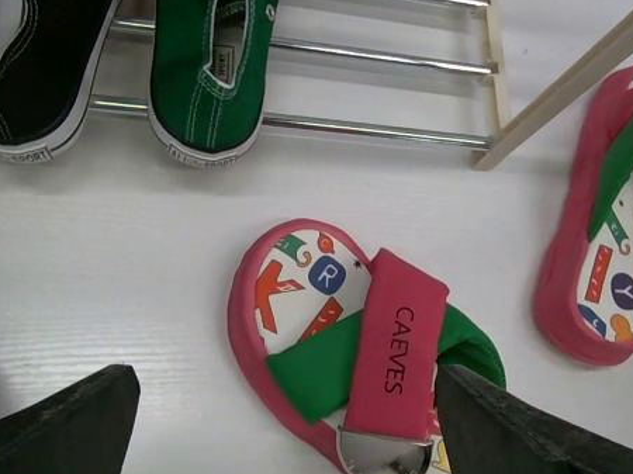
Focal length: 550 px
If the robot picked up the soft green sneaker seen at (215, 13), would it need to carry it left or right to reach the black sneaker seen at (26, 40)?
Left

If the flip-flop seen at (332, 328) moves right, does it get farther from the gripper? (yes/no)
Yes

Ignoring horizontal offset, is the soft green sneaker seen at (215, 13) down or up from the flip-flop in the frame?
Up

